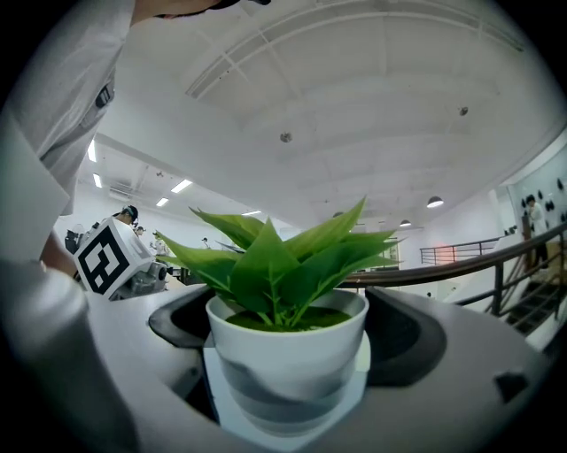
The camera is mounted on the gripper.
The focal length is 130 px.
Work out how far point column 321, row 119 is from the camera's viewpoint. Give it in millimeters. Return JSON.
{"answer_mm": 2244}
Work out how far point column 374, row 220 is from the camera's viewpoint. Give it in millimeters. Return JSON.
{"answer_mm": 5875}
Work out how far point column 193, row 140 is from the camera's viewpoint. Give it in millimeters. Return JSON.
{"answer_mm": 1561}
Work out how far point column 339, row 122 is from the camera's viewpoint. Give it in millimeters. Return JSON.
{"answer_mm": 2263}
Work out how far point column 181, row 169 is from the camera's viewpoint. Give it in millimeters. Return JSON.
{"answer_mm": 1488}
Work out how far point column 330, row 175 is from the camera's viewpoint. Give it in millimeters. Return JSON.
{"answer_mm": 4096}
